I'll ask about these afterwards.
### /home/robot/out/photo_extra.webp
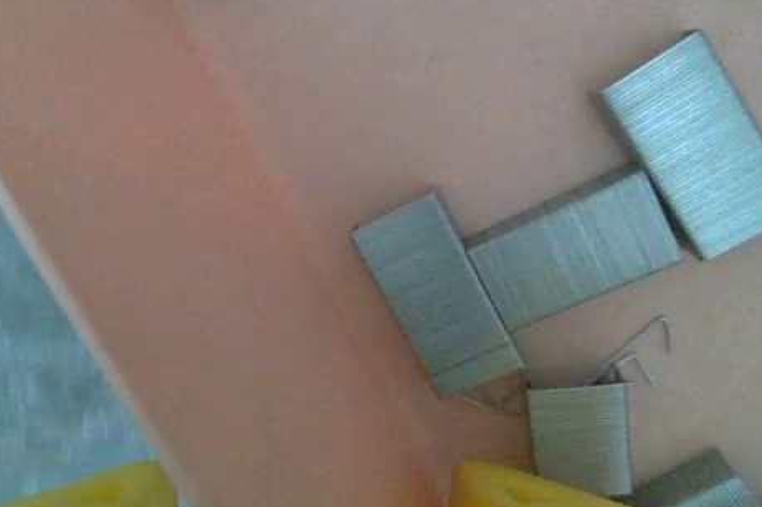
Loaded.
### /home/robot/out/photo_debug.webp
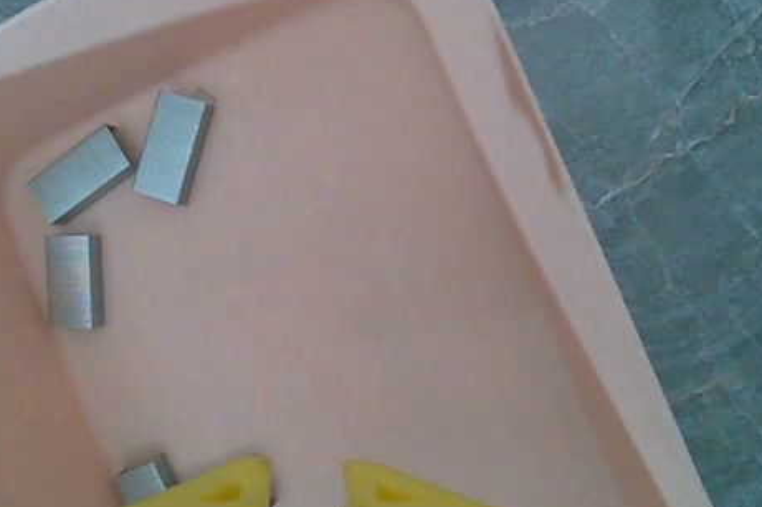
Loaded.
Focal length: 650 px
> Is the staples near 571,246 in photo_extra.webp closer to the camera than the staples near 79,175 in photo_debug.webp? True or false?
True
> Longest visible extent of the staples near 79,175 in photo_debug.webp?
Around 26 millimetres
